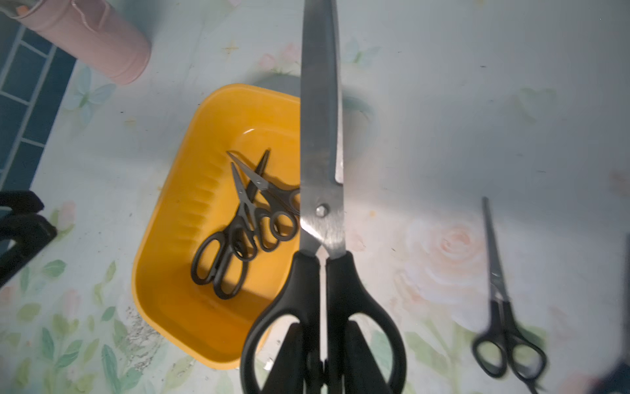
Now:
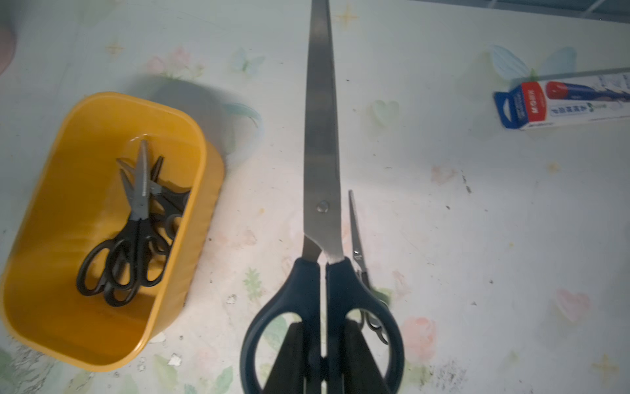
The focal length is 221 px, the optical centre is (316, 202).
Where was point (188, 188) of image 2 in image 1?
[295, 186]
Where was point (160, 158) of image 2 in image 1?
[267, 151]
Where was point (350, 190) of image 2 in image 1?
[485, 197]
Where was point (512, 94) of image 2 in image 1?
out of view
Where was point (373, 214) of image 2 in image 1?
[519, 229]
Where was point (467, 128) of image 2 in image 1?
out of view
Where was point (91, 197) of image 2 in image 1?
[206, 188]
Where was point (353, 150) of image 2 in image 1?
[490, 149]
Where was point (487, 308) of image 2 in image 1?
out of view
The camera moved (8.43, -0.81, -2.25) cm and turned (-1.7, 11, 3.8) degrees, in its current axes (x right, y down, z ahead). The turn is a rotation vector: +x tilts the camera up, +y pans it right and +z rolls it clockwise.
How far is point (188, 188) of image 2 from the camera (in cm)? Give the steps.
In image 1: (295, 186)
Lens distortion: small
Corrected for the turn = (295, 186) rotated by (1.7, -11, -3.8) degrees = (249, 182)
Parallax in x = 249 - 188 = 61 px
Pixels from centre = 249 - 316 = -67 px
Depth = (focal length · move right - pixels from centre · move ahead) / parallax = (221 · 8.43 - (-67) · (-2.25)) / 61 = (1863.03 - 150.75) / 61 = 1712.28 / 61 = 28.1 cm
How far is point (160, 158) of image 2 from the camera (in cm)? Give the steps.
In image 1: (267, 151)
Lens distortion: small
Corrected for the turn = (267, 151) rotated by (1.7, -11, -3.8) degrees = (215, 145)
Parallax in x = 215 - 160 = 55 px
Pixels from centre = 215 - 316 = -101 px
Depth = (focal length · move right - pixels from centre · move ahead) / parallax = (221 · 8.43 - (-101) · (-2.25)) / 55 = (1863.03 - 227.25) / 55 = 1635.78 / 55 = 29.7 cm
